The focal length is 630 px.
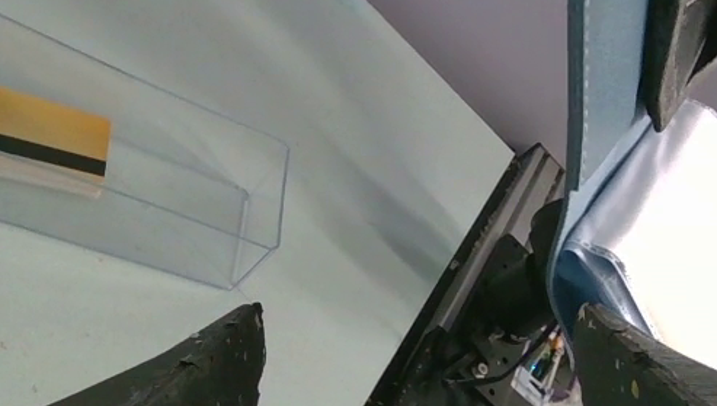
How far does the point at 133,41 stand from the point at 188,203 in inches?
5.87

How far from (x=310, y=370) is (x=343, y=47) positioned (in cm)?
37.3

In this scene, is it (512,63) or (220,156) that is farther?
(512,63)

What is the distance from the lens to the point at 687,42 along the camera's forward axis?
16.8 cm

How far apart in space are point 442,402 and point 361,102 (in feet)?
1.02

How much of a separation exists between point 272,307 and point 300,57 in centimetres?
27.9

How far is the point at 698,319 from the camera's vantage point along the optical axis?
0.14 meters

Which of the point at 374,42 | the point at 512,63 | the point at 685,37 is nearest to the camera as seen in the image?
the point at 685,37

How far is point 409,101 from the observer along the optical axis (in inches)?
27.37

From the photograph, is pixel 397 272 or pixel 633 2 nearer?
pixel 633 2

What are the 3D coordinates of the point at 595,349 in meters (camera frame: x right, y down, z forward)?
(0.050, 0.031, 0.125)

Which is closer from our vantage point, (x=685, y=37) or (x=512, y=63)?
(x=685, y=37)

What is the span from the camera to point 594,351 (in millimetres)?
125

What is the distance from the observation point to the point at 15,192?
392 millimetres

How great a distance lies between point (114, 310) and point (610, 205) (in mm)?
321

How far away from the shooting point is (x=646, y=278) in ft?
0.45

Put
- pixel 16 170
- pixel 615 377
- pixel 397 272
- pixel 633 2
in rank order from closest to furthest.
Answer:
pixel 615 377 → pixel 633 2 → pixel 16 170 → pixel 397 272

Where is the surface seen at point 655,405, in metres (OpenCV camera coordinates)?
(0.046, 0.031, 0.091)

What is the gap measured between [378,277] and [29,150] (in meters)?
0.26

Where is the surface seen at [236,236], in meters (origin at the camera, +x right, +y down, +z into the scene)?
(-0.087, 0.025, 0.465)

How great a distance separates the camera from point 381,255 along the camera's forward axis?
538mm

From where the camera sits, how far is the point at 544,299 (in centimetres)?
51.1

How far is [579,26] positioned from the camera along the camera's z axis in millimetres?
111
